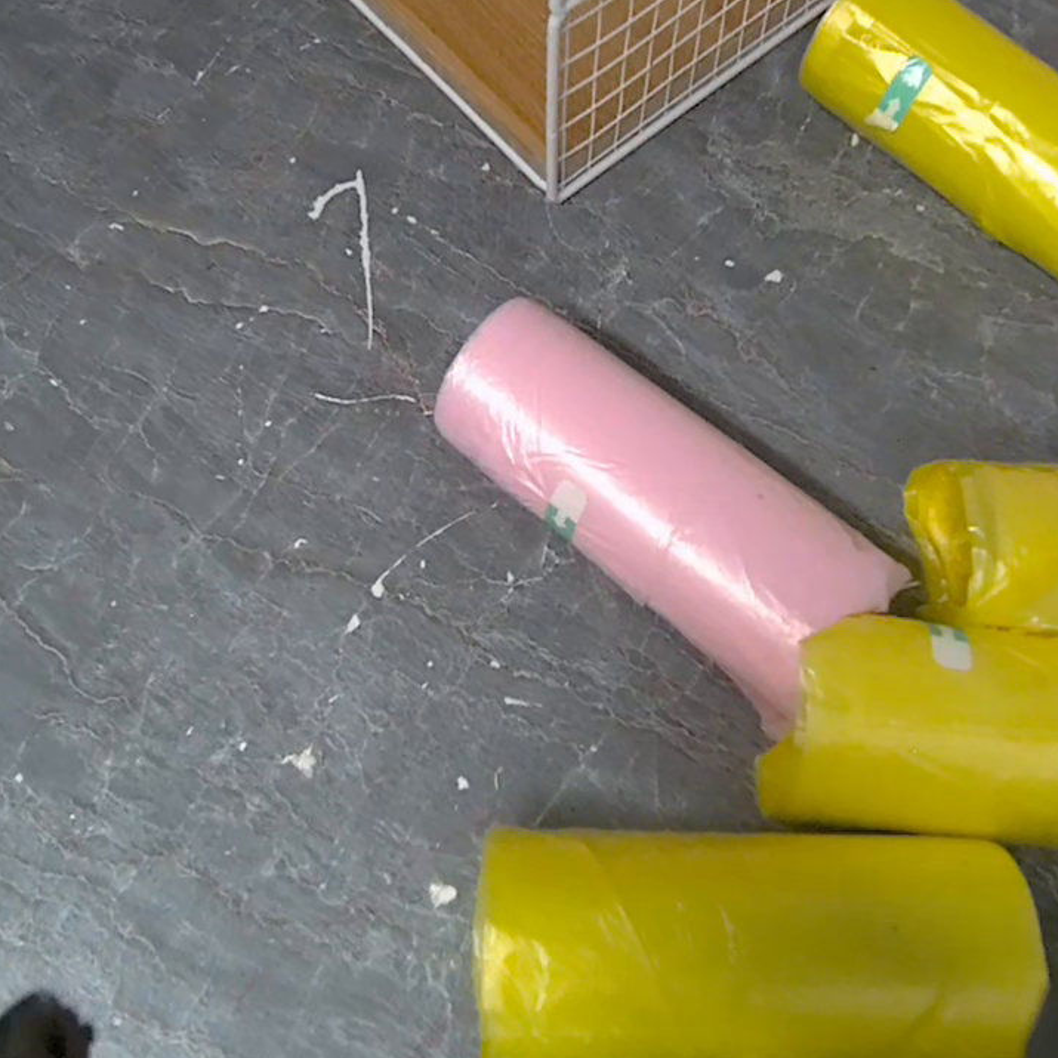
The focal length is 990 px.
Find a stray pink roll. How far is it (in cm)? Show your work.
Location: (647, 489)
Edges: (460, 350), (813, 634)
Apparent span = √((813 - 460)² + (634 - 350)²) = 453 px
Actual span ≈ 12.3 cm
Distance from the camera = focal length × actual span / apparent span = 990 × 12.3 / 453 = 26.9 cm
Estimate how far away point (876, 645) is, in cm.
25.3
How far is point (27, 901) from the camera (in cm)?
26.4
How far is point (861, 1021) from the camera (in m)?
0.23
